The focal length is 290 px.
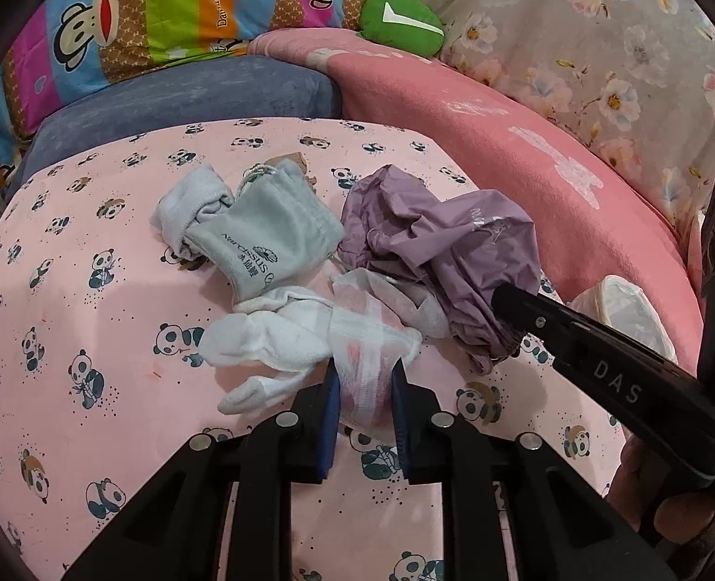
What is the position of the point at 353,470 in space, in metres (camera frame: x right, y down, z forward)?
(-0.003, 0.089, 0.125)

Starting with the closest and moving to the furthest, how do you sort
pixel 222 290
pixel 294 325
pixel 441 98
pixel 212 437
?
pixel 212 437 < pixel 294 325 < pixel 222 290 < pixel 441 98

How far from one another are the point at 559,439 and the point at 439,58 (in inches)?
51.59

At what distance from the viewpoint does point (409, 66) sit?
1.839 ft

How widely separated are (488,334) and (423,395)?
0.232ft

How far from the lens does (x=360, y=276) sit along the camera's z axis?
16.1 cm

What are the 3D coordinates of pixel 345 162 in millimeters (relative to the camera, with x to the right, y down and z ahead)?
(-13, -132, 280)

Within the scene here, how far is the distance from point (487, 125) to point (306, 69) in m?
0.456

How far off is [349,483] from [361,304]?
0.295 feet

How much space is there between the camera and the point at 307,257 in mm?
166

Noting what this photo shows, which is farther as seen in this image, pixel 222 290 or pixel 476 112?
pixel 476 112

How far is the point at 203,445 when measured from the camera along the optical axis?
64mm

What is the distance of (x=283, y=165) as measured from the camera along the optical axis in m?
0.169

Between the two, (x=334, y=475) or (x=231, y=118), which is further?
(x=231, y=118)

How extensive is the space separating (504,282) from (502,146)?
347mm

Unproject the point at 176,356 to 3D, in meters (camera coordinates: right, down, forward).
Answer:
(-0.101, 0.036, 0.136)

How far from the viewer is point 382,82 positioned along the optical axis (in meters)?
0.466

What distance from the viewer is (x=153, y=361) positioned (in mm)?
130

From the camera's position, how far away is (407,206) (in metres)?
0.176

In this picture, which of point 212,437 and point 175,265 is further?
point 175,265

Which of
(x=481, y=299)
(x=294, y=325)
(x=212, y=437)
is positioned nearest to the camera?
(x=212, y=437)

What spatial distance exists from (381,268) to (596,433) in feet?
0.736

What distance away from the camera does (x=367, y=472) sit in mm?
125
